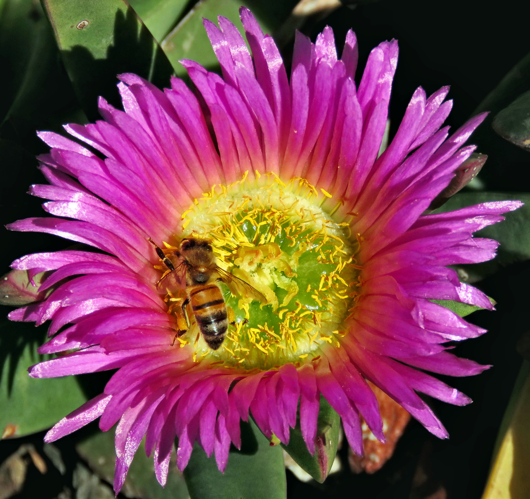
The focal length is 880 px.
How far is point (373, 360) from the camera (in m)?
0.103
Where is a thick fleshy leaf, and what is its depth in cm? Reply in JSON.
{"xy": [321, 443], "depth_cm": 9.8}
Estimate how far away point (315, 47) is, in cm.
10.8
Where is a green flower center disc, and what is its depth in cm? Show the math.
Position in the image: (276, 269)
Endpoints: (262, 177), (289, 361)
Span in the image = √((289 − 262)² + (361 − 177)²) = 186 px
Physical span ≈ 2.6 cm
Distance = focal length × physical span ÷ span in the image = 880 × 2.6 ÷ 186 = 12.3 cm
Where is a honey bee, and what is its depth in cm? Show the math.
Position in the image: (204, 289)
Endpoints: (186, 238), (223, 340)
Span in the image = √((223 − 186)² + (340 − 238)²) = 109 px
Physical span ≈ 1.4 cm
Distance = focal length × physical span ÷ span in the image = 880 × 1.4 ÷ 109 = 11.3 cm
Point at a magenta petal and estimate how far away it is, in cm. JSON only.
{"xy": [78, 417], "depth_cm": 10.2}
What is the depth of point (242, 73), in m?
0.108
